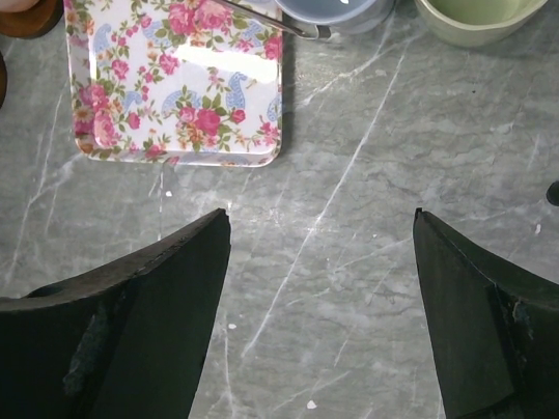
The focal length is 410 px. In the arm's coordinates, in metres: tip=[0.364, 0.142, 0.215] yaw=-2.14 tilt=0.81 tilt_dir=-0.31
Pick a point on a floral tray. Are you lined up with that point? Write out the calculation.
Floral tray: at (176, 76)
Spot straight below the gripper: (392, 166)
Gap right in the picture ≈ -0.195 m
Gap up in the picture ≈ 0.079 m
Picture right, in the arm's axes = (cos(yaw), sin(yaw)) = (cos(-2.14), sin(-2.14)) = (-0.539, -0.842)
Picture up, in the arm's axes = (-sin(yaw), cos(yaw)) = (0.842, -0.539)
Move = gap right × picture right + gap up × picture up = -0.195 × (-0.539, -0.842) + 0.079 × (0.842, -0.539) = (0.172, 0.122) m
Target = tip + move = (0.364, 0.142) + (0.172, 0.122) = (0.536, 0.264) m
Length of the move = √(0.172² + 0.122²) = 0.211 m
Lined up (within 0.02 m)? 0.211 ≥ 0.02, so no
